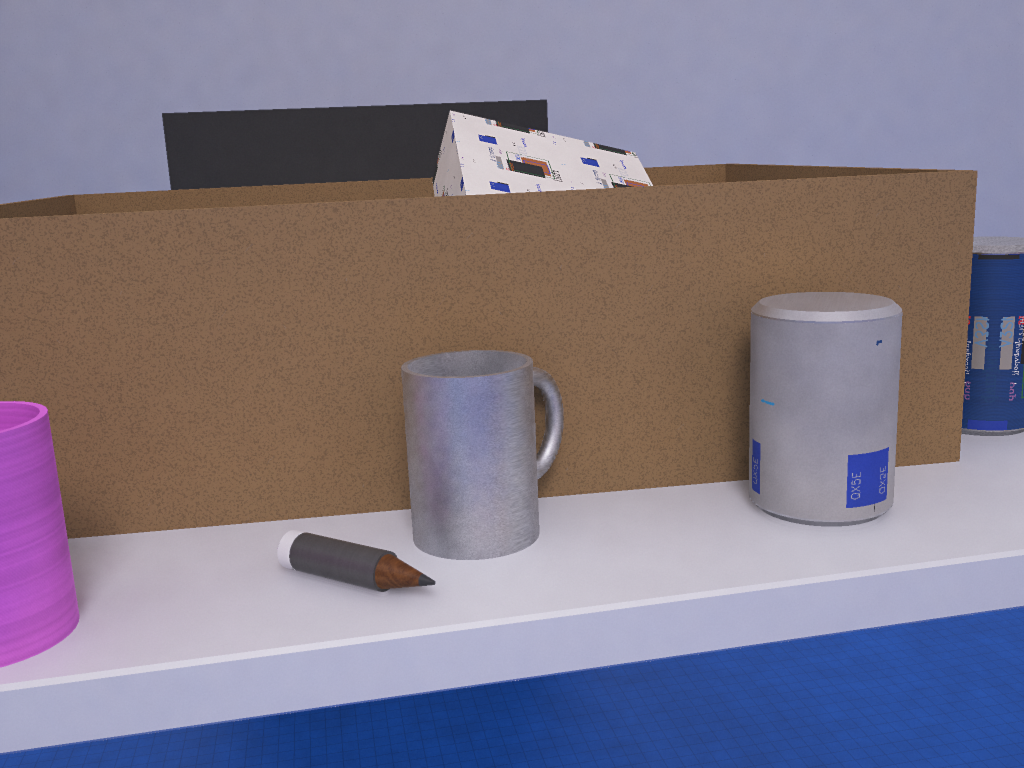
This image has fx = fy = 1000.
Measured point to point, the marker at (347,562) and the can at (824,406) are 0.240 m apart.
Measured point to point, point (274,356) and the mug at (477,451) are 0.132 m apart.
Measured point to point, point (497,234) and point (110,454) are 0.235 m apart.
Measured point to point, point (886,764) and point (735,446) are 1.383 m apart.
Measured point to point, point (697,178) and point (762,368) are 0.467 m apart.
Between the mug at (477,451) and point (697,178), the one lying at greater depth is point (697,178).
